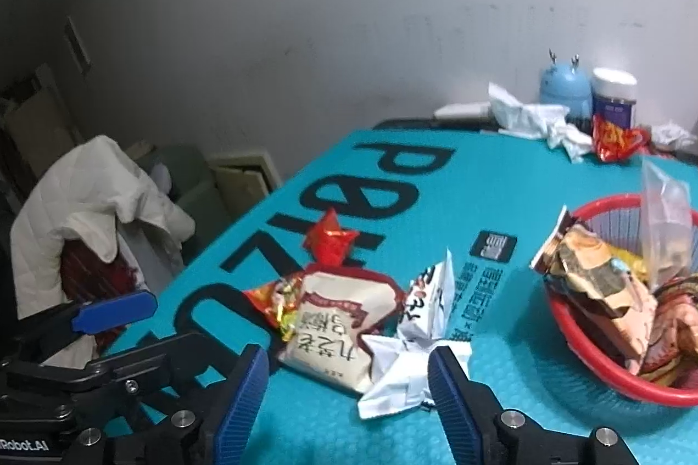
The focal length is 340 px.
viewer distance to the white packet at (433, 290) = 23.1 cm
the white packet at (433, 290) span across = 3.2 cm
